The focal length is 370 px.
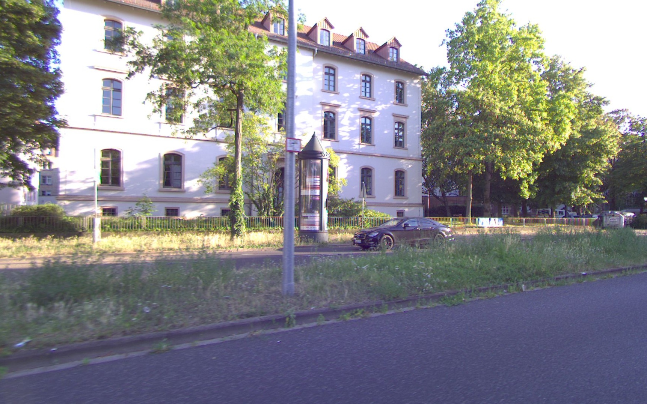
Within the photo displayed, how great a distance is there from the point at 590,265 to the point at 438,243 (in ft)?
11.4

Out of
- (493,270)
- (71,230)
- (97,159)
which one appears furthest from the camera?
(97,159)

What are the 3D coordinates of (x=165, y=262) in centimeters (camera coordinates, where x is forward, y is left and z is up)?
(645, 270, -100)

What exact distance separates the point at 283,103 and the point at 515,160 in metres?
23.4

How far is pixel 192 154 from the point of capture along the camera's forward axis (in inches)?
981

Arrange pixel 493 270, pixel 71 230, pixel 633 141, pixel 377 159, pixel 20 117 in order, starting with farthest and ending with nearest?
pixel 633 141 > pixel 377 159 > pixel 71 230 > pixel 20 117 > pixel 493 270

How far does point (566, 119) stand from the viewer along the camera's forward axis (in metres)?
33.1

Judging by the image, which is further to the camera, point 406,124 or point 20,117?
point 406,124

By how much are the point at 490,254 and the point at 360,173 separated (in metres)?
22.8

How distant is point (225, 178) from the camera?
26.0 metres

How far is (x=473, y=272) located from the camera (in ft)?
22.6

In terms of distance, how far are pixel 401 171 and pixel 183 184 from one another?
1810 centimetres

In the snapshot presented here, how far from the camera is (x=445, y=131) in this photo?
26219 millimetres

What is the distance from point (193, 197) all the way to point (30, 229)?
872 centimetres

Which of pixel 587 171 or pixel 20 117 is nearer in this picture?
pixel 20 117

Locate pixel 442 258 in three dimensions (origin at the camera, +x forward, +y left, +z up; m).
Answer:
(7.93, -2.58, -1.17)

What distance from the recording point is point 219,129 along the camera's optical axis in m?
25.6

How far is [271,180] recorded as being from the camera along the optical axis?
26.8 metres

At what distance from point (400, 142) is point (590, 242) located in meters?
23.0

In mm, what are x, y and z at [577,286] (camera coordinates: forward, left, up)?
(6796, -4798, -1541)

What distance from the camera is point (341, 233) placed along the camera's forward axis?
19.9 m

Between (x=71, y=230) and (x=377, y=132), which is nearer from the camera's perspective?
(x=71, y=230)

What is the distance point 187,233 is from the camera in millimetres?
16704
